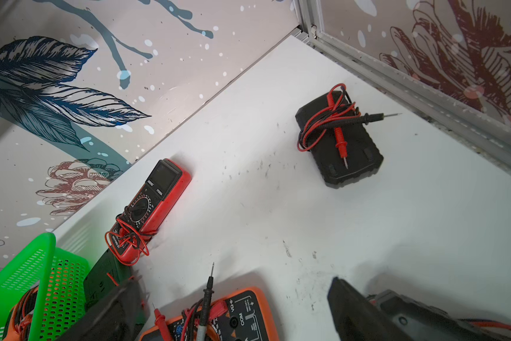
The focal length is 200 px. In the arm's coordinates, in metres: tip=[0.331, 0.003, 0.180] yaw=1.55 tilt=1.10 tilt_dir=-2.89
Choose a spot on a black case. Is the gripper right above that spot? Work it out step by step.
Black case: at (364, 154)
Going straight down, the gripper lands at: (304, 302)
Error right in the image ~ 0.098 m
Error up in the image ~ 0.136 m
Image right, in the arm's axes = (cos(yaw), sin(yaw)) = (cos(1.55), sin(1.55)) = (0.021, 1.000)
Image up, in the arm's axes = (-sin(yaw), cos(yaw)) = (-1.000, 0.021)
Move = error right * image right + error up * image up = 0.098 * (0.021, 1.000) + 0.136 * (-1.000, 0.021) = (-0.134, 0.101) m
Goal = tip + move = (0.331, 0.003) + (-0.134, 0.101) = (0.197, 0.104) m
Length of the move = sqrt((-0.134)**2 + 0.101**2) = 0.168 m
Lined up (within 0.02 m)? 0.168 >= 0.02, so no
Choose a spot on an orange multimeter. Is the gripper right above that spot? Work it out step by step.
Orange multimeter: at (243, 329)
Going straight down, the gripper lands at: (304, 302)
Error right in the image ~ -0.062 m
Error up in the image ~ -0.023 m
Image right, in the arm's axes = (cos(yaw), sin(yaw)) = (cos(1.55), sin(1.55)) = (0.021, 1.000)
Image up, in the arm's axes = (-sin(yaw), cos(yaw)) = (-1.000, 0.021)
Move = error right * image right + error up * image up = -0.062 * (0.021, 1.000) + (-0.023) * (-1.000, 0.021) = (0.022, -0.062) m
Goal = tip + move = (0.331, 0.003) + (0.022, -0.062) = (0.353, -0.059) m
Length of the move = sqrt(0.022**2 + (-0.062)**2) = 0.066 m
Lined up (within 0.02 m)? 0.066 >= 0.02, so no
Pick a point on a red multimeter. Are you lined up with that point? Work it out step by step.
Red multimeter: at (133, 231)
Going straight down, the gripper lands at: (304, 302)
Error right in the image ~ -0.274 m
Error up in the image ~ 0.104 m
Image right, in the arm's axes = (cos(yaw), sin(yaw)) = (cos(1.55), sin(1.55)) = (0.021, 1.000)
Image up, in the arm's axes = (-sin(yaw), cos(yaw)) = (-1.000, 0.021)
Move = error right * image right + error up * image up = -0.274 * (0.021, 1.000) + 0.104 * (-1.000, 0.021) = (-0.110, -0.272) m
Goal = tip + move = (0.331, 0.003) + (-0.110, -0.272) = (0.221, -0.269) m
Length of the move = sqrt((-0.110)**2 + (-0.272)**2) = 0.293 m
Lined up (within 0.02 m)? 0.293 >= 0.02, so no
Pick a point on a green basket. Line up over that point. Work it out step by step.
Green basket: at (62, 272)
Going straight down, the gripper lands at: (304, 302)
Error right in the image ~ -0.414 m
Error up in the image ~ 0.045 m
Image right, in the arm's axes = (cos(yaw), sin(yaw)) = (cos(1.55), sin(1.55)) = (0.021, 1.000)
Image up, in the arm's axes = (-sin(yaw), cos(yaw)) = (-1.000, 0.021)
Move = error right * image right + error up * image up = -0.414 * (0.021, 1.000) + 0.045 * (-1.000, 0.021) = (-0.054, -0.413) m
Goal = tip + move = (0.331, 0.003) + (-0.054, -0.413) = (0.277, -0.410) m
Length of the move = sqrt((-0.054)**2 + (-0.413)**2) = 0.417 m
Lined up before the move (within 0.02 m)? 0.417 >= 0.02, so no
